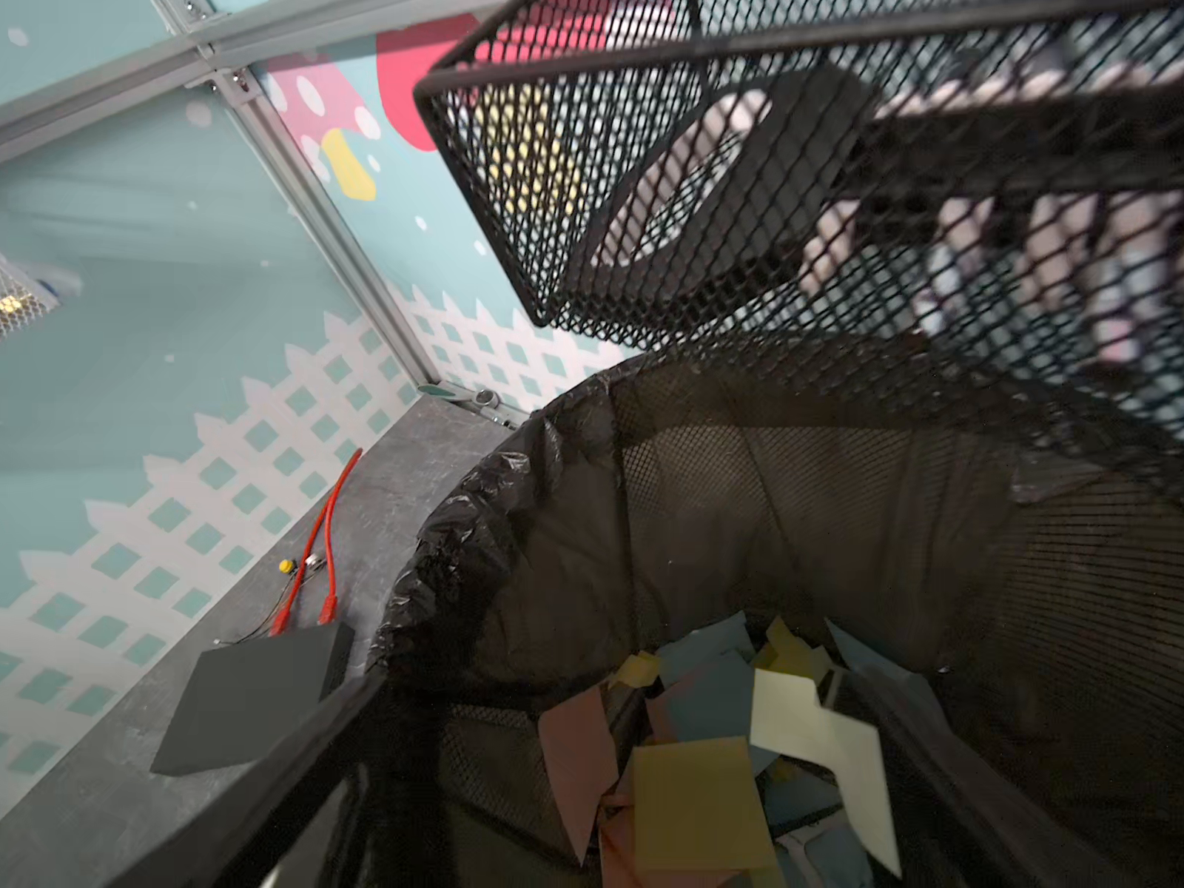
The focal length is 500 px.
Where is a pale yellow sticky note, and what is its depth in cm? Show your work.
Pixel: (700, 821)
Edge pixels: (635, 806), (760, 802)
Apparent span = √((760 − 635)² + (806 − 802)²) = 125 px
Physical span ≈ 7.6 cm
Depth = focal length × physical span / apparent span = 500 × 7.6 / 125 = 30.4 cm
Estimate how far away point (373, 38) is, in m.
0.39
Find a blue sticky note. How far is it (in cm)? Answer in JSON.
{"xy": [705, 642], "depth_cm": 37.7}
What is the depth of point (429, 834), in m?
0.16
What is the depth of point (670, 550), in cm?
30.2
